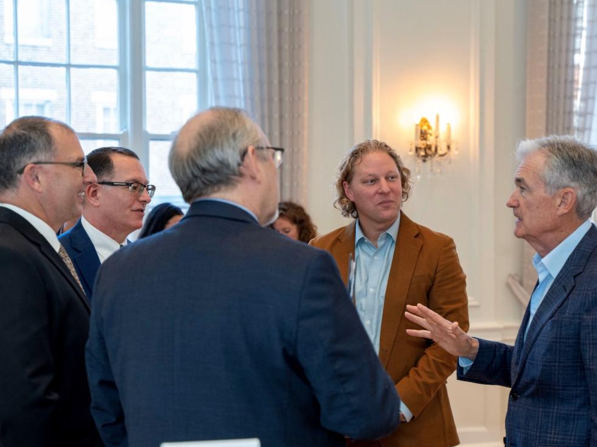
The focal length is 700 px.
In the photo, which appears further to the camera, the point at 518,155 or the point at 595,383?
the point at 518,155

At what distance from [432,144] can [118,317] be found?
14.1ft

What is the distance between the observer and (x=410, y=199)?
556cm

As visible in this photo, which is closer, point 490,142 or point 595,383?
point 595,383

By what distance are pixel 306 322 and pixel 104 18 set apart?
15.8ft

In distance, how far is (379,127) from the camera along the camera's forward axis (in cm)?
551

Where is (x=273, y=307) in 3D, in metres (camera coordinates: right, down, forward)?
(-0.05, 0.17, 1.45)

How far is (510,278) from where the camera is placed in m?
5.77

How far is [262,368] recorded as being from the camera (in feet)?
4.86

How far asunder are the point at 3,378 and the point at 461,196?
172 inches

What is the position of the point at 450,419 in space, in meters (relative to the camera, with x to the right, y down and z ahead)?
(0.61, 0.78, 2.79)

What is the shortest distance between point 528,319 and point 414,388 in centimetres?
56

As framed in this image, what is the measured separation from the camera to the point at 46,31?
5487 mm

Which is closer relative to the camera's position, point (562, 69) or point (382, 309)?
point (382, 309)

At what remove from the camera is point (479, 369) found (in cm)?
244

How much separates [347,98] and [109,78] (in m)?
1.93

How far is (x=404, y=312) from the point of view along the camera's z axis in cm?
260

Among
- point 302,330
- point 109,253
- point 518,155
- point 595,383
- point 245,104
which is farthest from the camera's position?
point 245,104

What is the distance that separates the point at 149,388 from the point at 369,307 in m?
1.40

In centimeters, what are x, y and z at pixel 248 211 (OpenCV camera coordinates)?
(-11, -3, 159)

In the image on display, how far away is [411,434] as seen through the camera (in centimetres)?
266

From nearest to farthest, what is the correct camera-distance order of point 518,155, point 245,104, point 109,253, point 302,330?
point 302,330, point 518,155, point 109,253, point 245,104

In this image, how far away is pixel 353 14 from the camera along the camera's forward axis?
18.2 ft
